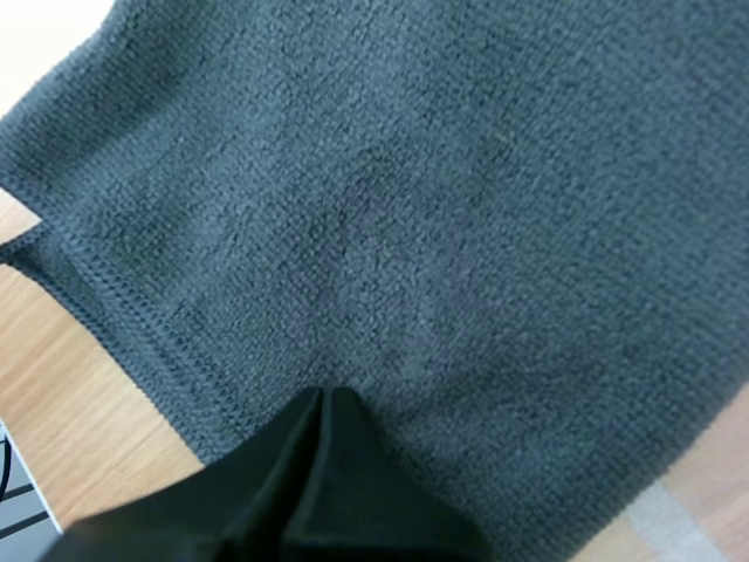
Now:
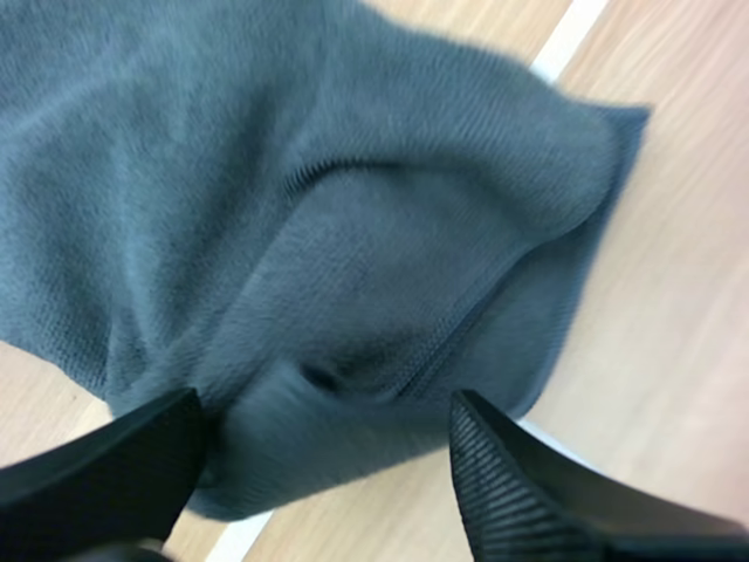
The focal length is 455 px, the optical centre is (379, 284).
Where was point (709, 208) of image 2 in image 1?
out of view
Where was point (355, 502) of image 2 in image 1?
out of view
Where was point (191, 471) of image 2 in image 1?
on the gripper
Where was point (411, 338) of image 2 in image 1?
out of view
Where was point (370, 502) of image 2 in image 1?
out of view
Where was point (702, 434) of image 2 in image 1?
out of view
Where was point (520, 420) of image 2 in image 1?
out of view
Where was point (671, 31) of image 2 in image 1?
out of view
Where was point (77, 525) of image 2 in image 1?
on the gripper
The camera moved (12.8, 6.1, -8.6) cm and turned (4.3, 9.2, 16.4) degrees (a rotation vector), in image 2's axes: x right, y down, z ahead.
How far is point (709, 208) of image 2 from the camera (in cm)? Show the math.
In image 1: out of view, so can't triangulate
Depth by eye: about 17.4 cm
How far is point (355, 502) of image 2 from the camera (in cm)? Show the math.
In image 1: out of view, so can't triangulate
Depth by eye: about 18.0 cm
